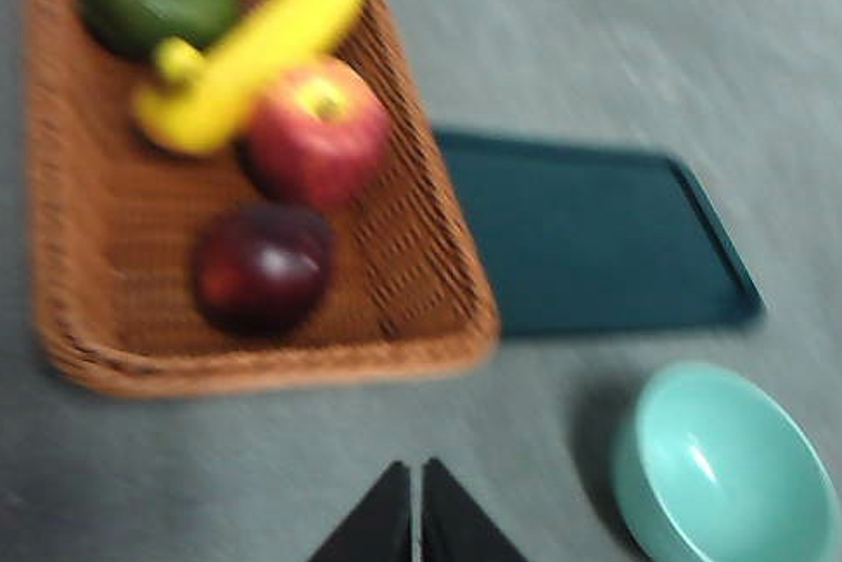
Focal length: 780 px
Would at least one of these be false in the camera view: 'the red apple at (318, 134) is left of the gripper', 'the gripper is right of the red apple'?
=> No.
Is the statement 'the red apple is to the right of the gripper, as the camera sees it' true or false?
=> False.
